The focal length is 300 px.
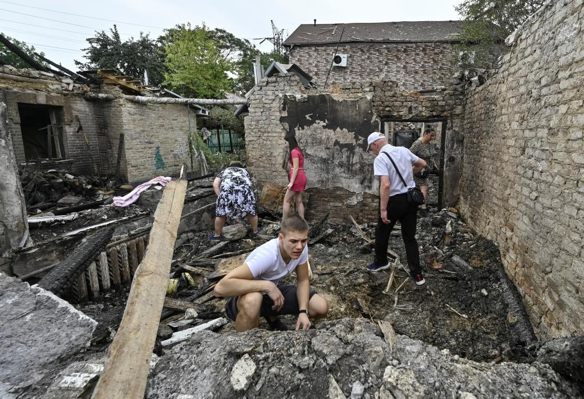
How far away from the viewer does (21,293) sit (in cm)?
238

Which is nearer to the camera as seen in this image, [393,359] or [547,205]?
[393,359]

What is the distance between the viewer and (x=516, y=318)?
130 inches

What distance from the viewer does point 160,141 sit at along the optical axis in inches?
464

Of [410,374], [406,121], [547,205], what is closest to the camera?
[410,374]

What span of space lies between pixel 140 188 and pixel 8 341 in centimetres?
522

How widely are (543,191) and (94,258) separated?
5.36 meters

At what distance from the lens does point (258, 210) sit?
7.57m

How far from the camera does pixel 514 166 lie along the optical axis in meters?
3.90

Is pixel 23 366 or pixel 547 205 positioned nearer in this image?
pixel 23 366

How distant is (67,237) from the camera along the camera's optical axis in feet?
15.6

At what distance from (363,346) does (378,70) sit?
1912 cm

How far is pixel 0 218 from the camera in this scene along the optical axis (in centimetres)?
376

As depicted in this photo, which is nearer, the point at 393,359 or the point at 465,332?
the point at 393,359

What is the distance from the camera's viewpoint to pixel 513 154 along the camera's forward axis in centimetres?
395

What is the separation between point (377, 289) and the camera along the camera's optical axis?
429 centimetres

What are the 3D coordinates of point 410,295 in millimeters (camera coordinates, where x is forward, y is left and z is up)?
(4078, -1593, -1291)

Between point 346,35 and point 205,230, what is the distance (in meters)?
17.1

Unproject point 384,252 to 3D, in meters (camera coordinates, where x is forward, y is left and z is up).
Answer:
(4.66, -1.41, -0.80)

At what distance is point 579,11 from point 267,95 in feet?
17.7

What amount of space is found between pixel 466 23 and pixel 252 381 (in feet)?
52.9

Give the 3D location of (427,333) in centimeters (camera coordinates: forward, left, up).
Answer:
(333, -148, -146)

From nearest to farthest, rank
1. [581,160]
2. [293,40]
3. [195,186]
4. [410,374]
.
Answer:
[410,374] < [581,160] < [195,186] < [293,40]
